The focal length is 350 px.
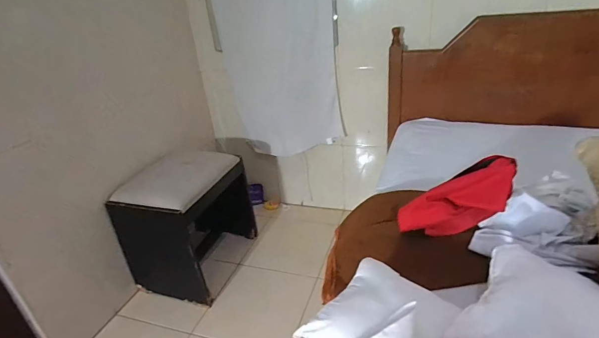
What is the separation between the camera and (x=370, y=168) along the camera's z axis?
1940mm

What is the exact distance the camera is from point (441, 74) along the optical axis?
1509 millimetres

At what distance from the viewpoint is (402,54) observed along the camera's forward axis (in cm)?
151.8

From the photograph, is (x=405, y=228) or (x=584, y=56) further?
(x=584, y=56)

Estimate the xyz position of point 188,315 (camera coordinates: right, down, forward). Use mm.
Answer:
(-475, 628, 1521)

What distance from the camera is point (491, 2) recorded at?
142.3 cm

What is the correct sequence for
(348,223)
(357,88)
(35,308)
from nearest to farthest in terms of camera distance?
1. (348,223)
2. (35,308)
3. (357,88)

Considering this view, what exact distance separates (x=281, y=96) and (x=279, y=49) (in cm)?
24.1

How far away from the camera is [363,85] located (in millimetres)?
1760

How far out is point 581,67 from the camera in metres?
1.326

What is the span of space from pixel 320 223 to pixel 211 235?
0.604 m

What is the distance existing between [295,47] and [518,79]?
3.278 feet

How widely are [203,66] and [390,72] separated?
106.4cm

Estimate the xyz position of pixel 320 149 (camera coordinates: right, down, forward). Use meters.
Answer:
(0.113, -0.106, 1.936)

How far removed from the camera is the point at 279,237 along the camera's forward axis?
76.98 inches

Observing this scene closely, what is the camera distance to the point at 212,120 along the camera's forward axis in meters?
2.132

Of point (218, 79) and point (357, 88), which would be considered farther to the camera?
point (218, 79)

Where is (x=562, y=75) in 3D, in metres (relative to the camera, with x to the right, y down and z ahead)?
(1.015, -0.360, 1.367)

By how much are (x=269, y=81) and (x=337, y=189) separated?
0.708m

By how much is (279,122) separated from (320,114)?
26.0 centimetres

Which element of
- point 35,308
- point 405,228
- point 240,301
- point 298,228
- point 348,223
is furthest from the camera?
point 298,228

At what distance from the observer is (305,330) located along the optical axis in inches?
22.74

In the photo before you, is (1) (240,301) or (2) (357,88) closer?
(1) (240,301)
